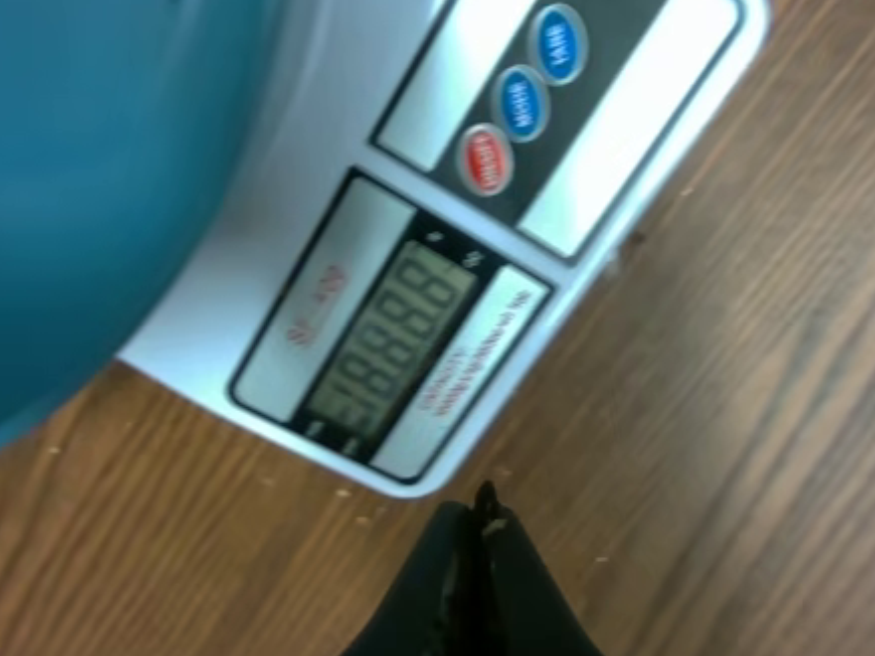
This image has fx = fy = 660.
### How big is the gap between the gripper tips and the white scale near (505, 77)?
3.7 in

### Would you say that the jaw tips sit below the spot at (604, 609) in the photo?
no

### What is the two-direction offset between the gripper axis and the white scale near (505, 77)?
right 0.2 in / up 2.1 in

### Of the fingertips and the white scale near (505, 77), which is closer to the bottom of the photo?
the fingertips

